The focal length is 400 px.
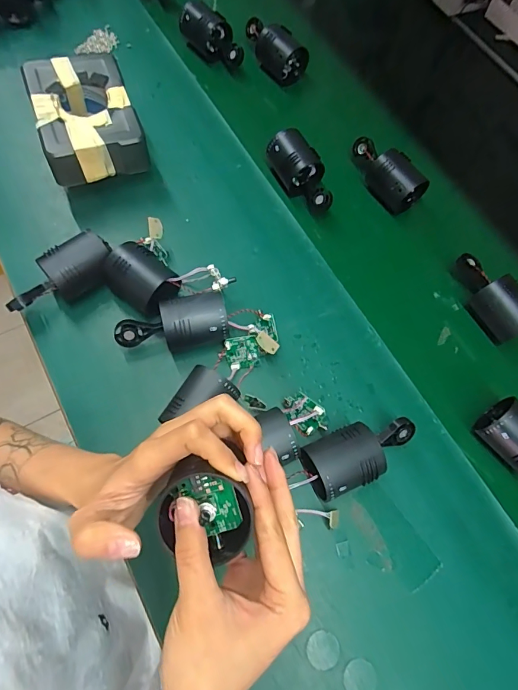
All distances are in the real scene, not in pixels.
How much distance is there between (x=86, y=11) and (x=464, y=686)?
998 mm

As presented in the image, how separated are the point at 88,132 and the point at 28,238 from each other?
144 millimetres

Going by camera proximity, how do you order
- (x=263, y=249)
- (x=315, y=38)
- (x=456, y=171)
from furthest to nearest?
(x=315, y=38), (x=456, y=171), (x=263, y=249)

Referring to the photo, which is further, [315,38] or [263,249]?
[315,38]

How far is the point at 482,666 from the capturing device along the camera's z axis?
0.365m

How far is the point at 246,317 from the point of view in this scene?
1.498 feet

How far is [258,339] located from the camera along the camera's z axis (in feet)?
1.392

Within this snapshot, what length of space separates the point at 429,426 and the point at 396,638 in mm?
203

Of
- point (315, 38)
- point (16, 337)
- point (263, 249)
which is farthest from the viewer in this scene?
point (16, 337)

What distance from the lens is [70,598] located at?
0.287 m

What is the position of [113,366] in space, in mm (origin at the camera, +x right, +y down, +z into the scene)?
(-160, 24, 442)

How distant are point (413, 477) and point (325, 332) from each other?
182mm

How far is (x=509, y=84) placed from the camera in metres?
0.785

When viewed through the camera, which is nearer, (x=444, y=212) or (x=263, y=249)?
(x=263, y=249)

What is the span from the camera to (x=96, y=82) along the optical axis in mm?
491

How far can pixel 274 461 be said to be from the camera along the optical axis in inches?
10.31

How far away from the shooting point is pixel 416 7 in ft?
2.838

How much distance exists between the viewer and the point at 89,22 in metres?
0.629

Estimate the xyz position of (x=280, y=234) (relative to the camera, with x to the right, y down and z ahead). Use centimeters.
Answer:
(2.8, -14.2, 51.4)

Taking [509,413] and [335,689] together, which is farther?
[509,413]

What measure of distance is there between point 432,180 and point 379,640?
0.921 metres

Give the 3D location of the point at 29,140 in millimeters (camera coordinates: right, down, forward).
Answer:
(-300, -268, 525)

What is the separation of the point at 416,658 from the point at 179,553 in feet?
0.967
